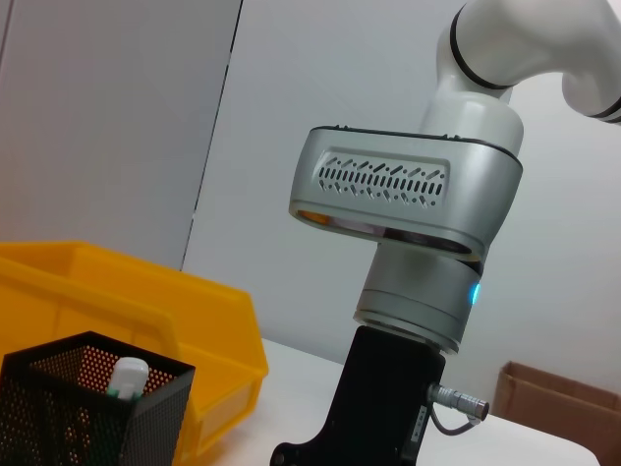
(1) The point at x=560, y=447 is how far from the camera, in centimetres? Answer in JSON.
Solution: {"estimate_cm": 70.0}
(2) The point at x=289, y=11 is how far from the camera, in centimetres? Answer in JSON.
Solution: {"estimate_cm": 88.4}
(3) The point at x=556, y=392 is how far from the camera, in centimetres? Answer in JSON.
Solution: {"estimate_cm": 237.8}
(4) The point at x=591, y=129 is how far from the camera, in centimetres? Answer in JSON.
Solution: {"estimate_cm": 244.5}
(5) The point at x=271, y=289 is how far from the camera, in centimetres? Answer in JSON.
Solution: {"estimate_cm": 87.7}
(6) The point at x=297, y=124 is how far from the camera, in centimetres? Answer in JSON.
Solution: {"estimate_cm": 87.6}
